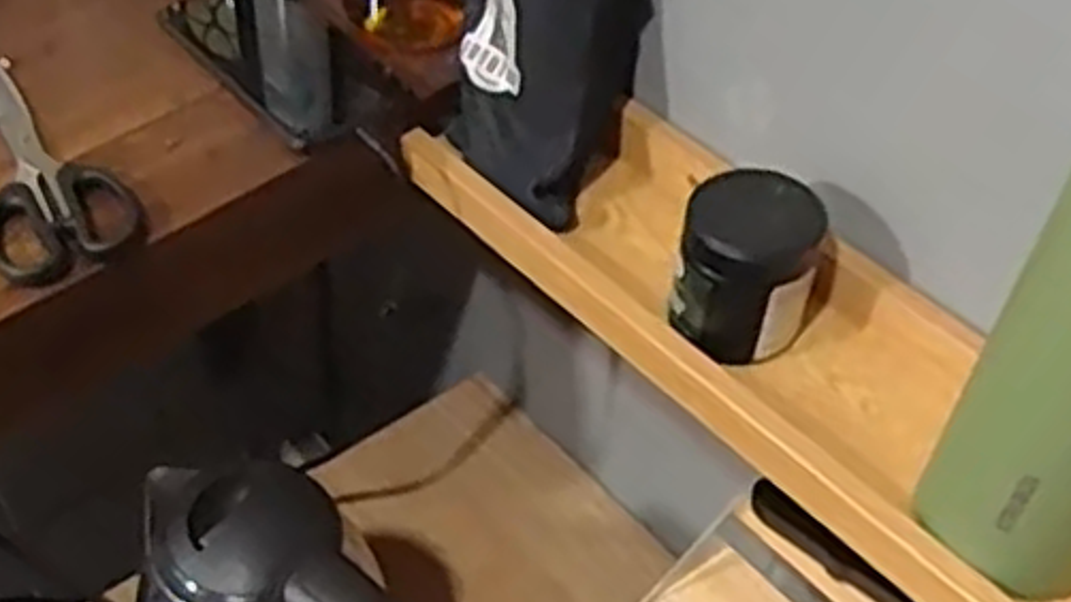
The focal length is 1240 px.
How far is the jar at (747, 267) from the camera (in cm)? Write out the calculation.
Edge pixels: (747, 168), (747, 365)
True span ≈ 8.9 cm
Span in the image = 365 - 168 = 197 px
Depth = focal length · true span / span in the image = 1240 · 8.9 / 197 = 56.0 cm
